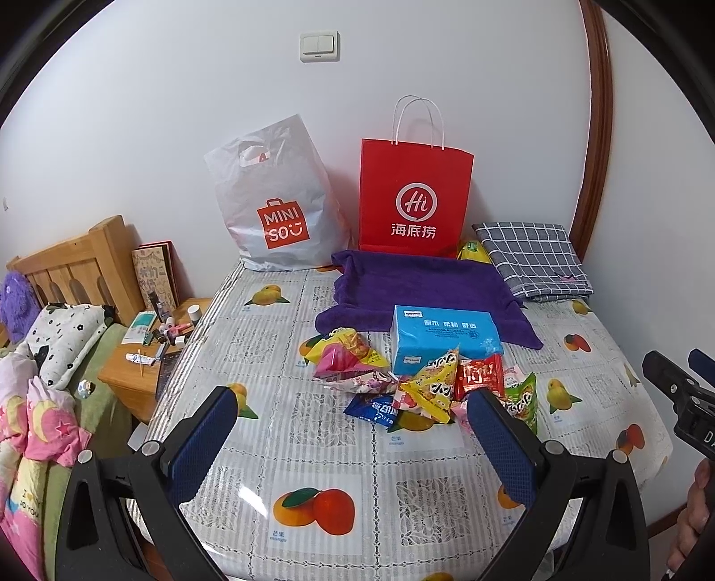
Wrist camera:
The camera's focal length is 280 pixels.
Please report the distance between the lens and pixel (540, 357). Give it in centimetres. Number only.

39.6

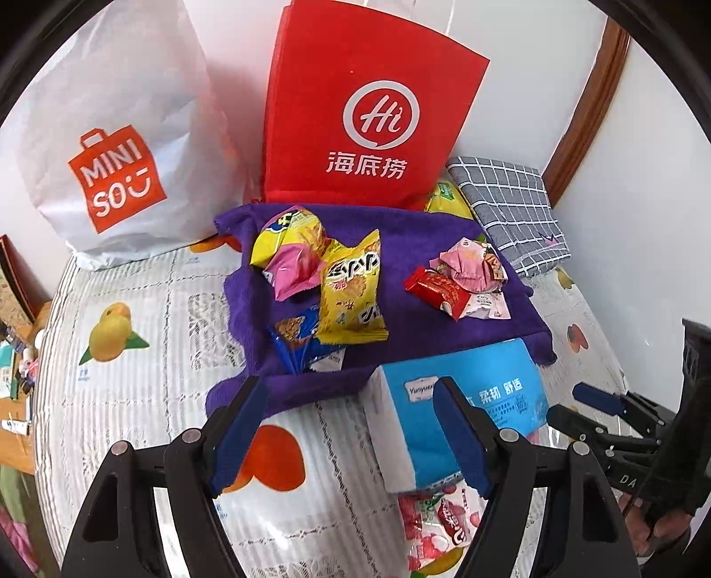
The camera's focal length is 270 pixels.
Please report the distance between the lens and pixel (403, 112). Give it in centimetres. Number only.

23.0

